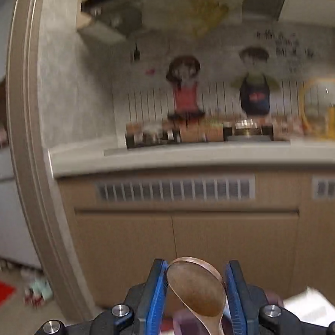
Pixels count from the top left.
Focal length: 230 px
> How far is point x=30, y=262 from point x=290, y=131 (feet)? Answer in JSON.
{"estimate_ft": 6.4}
> Does the camera see point x=188, y=81 from a shorter distance than point x=111, y=196? Answer in JSON.
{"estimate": false}
> Looking at this photo, what's the depth of point x=169, y=38 (feet)? Answer in JSON.
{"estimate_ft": 4.2}
> how far away is point x=290, y=131 from the camera in this shot
Use feet. Answer in JSON.
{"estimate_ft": 3.8}
> How far away does point x=54, y=285 sit from the point where this was shot (feet)? Answer in JSON.
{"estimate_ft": 3.1}
> Is it the case that point x=30, y=262 lies farther from the camera than point x=42, y=294? Answer in JSON.
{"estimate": true}
